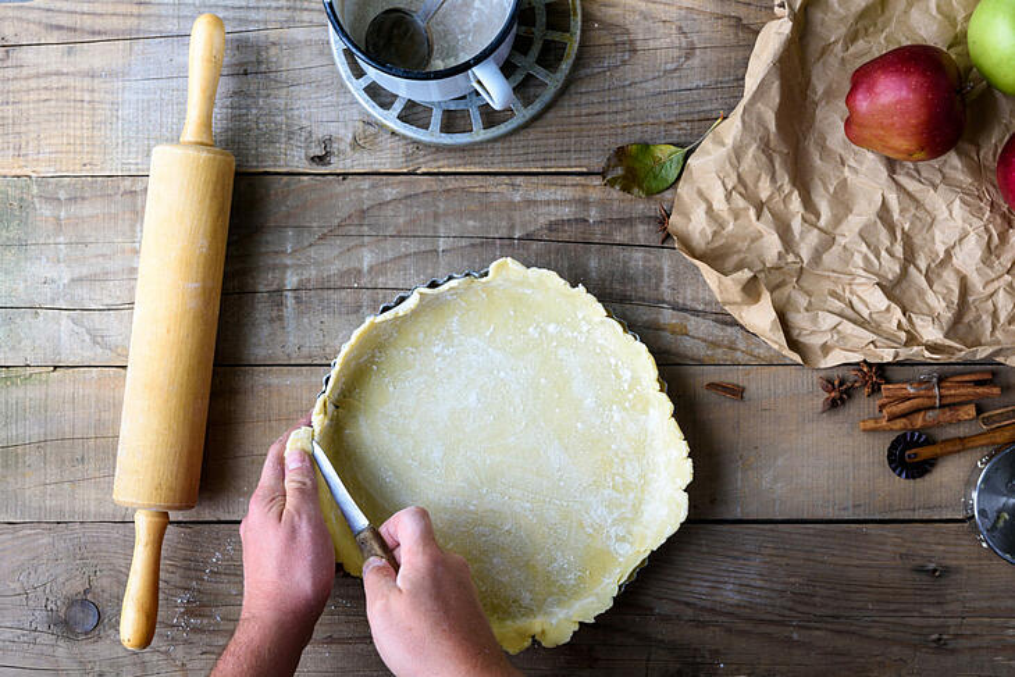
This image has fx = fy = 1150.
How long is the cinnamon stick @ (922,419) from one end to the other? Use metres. 0.084 m
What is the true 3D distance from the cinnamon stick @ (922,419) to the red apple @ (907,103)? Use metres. 0.228 m
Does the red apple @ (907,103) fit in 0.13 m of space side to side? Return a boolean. true
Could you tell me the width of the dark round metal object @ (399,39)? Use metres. 0.049 m
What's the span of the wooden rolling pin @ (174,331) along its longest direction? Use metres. 0.440 m
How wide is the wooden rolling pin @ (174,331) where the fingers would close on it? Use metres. 0.054 m
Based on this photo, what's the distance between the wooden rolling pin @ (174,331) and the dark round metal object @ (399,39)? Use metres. 0.257 m
